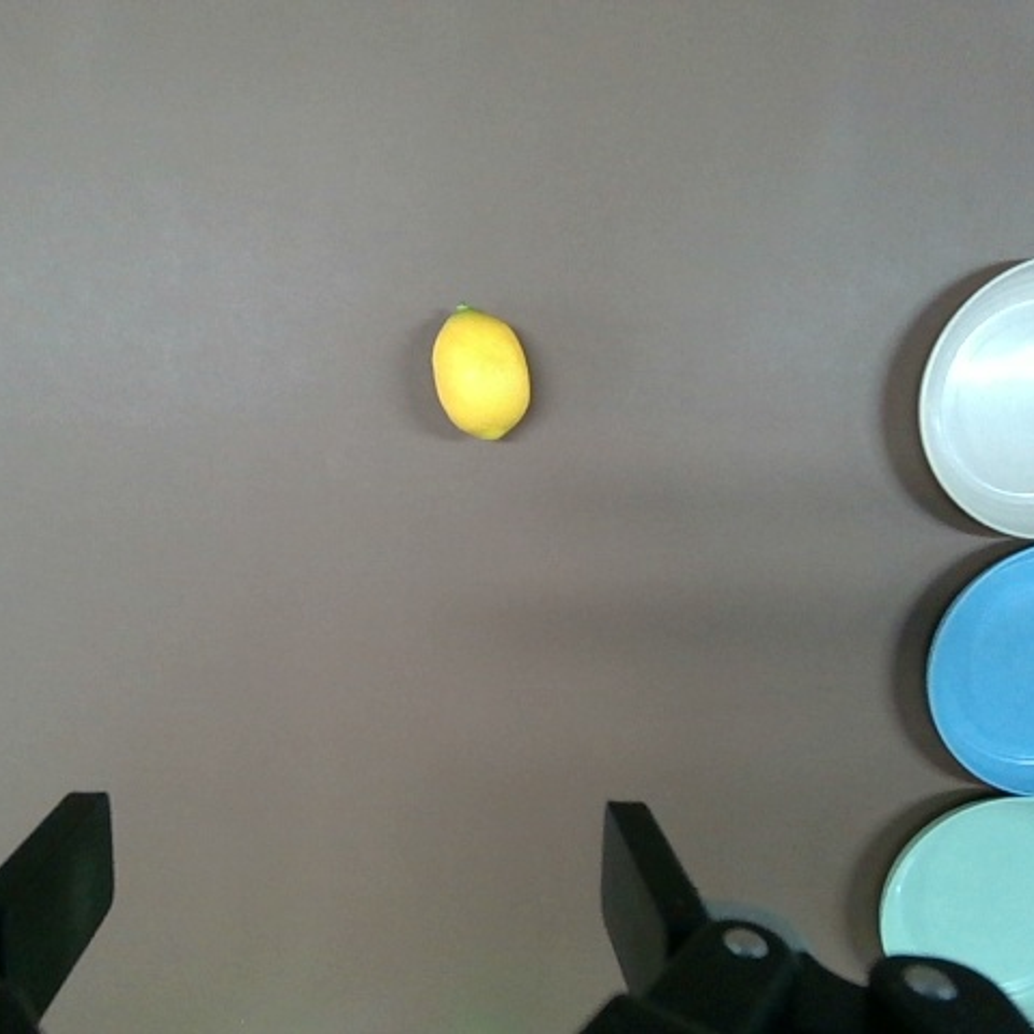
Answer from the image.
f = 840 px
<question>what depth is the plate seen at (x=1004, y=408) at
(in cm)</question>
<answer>59.1 cm</answer>
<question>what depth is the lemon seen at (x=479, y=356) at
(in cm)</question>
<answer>54.8 cm</answer>
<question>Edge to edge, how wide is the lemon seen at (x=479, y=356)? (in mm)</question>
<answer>61 mm</answer>
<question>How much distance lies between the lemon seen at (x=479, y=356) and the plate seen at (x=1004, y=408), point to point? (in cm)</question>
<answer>38.3 cm</answer>
